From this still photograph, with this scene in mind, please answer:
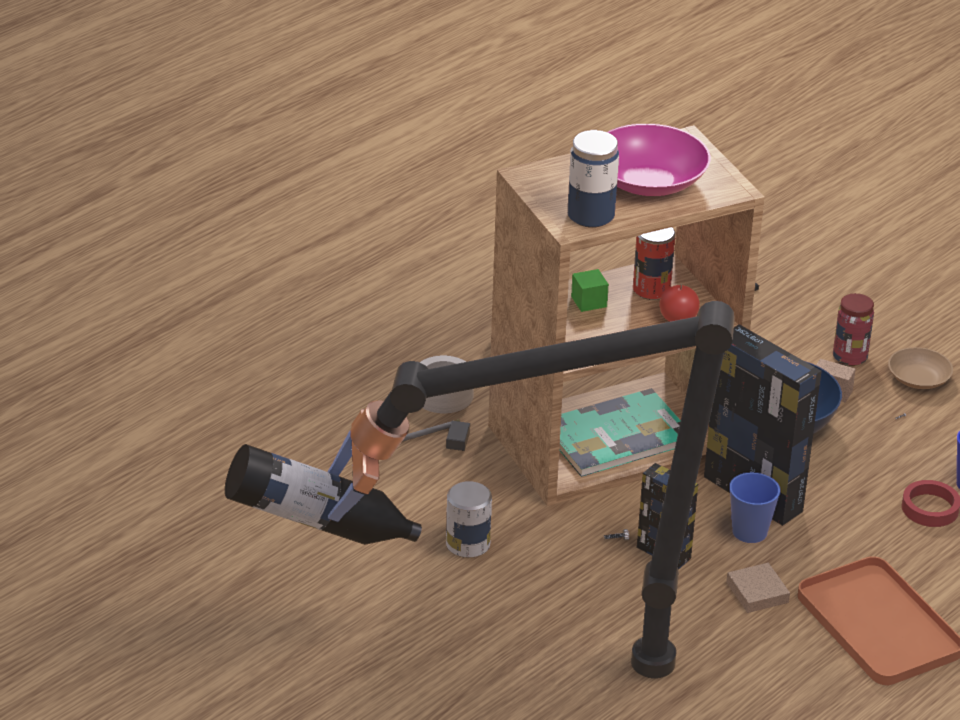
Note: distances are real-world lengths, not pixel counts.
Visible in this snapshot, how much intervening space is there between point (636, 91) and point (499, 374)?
188.1cm

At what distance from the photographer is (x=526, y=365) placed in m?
3.710

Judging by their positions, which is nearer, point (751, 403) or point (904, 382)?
point (751, 403)

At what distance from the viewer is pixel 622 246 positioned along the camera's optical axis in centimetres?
499.9

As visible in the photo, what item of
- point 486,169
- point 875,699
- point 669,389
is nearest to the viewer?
point 875,699

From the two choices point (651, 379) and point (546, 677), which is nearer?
point (546, 677)

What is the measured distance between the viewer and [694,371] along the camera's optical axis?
12.081 ft

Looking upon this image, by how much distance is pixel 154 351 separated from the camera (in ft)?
15.366

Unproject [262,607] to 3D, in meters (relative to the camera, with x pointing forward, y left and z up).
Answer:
(4.132, 0.352, -0.400)

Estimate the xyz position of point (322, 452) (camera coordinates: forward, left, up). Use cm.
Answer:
(445.8, 27.5, -16.1)

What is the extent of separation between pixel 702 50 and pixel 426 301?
45.11 inches

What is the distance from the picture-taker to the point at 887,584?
4.210 metres

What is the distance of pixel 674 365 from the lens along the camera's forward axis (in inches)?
180.91

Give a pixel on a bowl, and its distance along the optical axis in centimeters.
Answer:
(920, 367), 469.6 centimeters

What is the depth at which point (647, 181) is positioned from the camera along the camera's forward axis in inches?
164.83

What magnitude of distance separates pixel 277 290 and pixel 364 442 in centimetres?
108.7

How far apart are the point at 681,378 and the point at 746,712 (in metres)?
0.804

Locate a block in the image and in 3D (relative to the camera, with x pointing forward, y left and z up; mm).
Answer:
(589, 290), at (4318, -185, 118)

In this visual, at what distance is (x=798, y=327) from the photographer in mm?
4795
